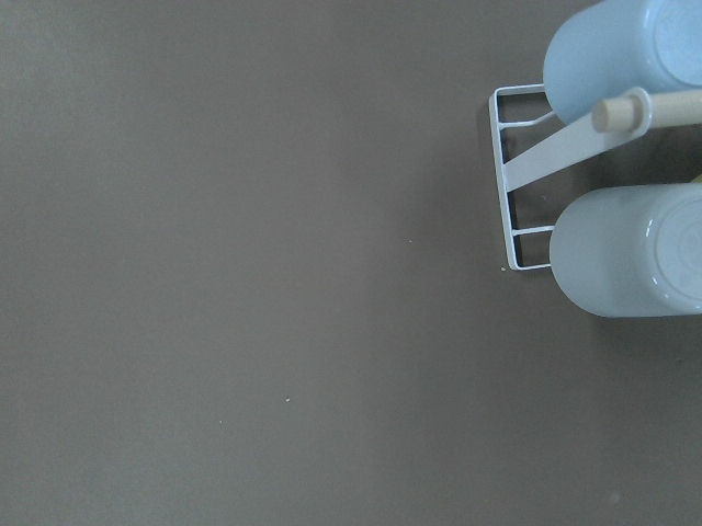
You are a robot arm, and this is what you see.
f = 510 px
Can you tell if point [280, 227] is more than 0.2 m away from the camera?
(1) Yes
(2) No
(1)
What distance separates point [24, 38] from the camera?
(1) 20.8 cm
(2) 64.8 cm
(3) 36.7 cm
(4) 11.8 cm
(3)
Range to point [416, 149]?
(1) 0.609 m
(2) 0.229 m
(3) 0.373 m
(3)
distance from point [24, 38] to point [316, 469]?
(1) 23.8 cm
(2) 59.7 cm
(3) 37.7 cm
(3)
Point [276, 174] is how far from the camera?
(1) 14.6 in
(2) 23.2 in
(1)
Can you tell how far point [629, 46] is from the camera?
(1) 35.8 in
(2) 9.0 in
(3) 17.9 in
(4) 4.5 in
(2)
